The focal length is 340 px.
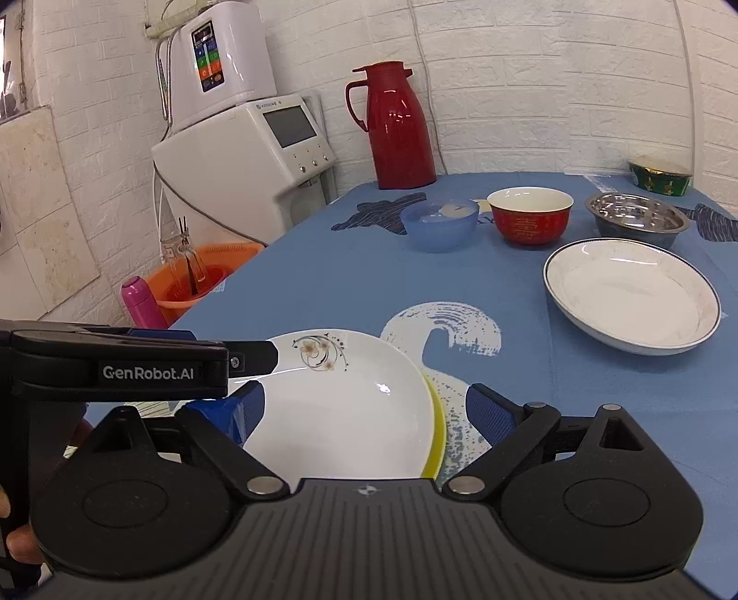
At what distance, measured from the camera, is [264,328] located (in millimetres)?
346

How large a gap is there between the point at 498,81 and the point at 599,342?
66.9 cm

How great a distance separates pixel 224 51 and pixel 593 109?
848 millimetres

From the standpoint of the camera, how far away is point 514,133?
679mm

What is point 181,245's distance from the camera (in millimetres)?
727

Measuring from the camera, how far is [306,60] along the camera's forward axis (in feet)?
2.433

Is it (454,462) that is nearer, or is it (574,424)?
(574,424)

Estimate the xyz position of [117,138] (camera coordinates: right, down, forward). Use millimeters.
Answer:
(-737, -476, 728)

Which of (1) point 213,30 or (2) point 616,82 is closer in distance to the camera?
(2) point 616,82

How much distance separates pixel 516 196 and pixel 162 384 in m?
0.445

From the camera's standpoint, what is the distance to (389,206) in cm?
63.0

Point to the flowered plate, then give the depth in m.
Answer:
(342, 406), 0.222 m

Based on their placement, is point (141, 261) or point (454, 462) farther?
point (141, 261)

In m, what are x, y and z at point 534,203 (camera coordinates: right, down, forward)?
(0.219, -0.128, 0.406)

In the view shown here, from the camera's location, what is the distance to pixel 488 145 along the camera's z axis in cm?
71.8

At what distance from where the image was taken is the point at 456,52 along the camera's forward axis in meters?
0.620

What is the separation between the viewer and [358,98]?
0.737m

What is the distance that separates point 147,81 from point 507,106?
1.062 m
